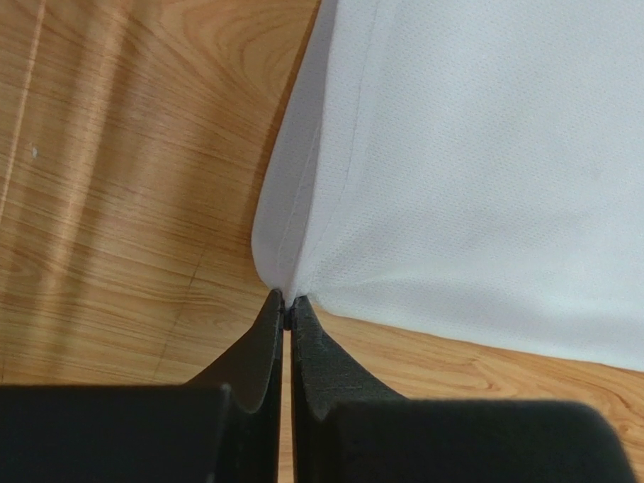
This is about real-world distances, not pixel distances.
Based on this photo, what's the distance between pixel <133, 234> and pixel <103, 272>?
1.6 centimetres
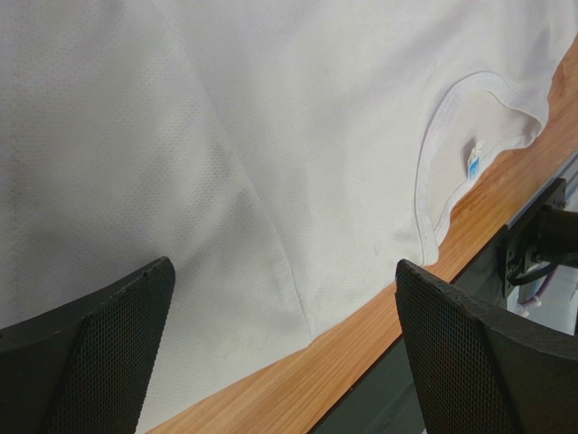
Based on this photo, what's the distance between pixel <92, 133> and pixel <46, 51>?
2.5 centimetres
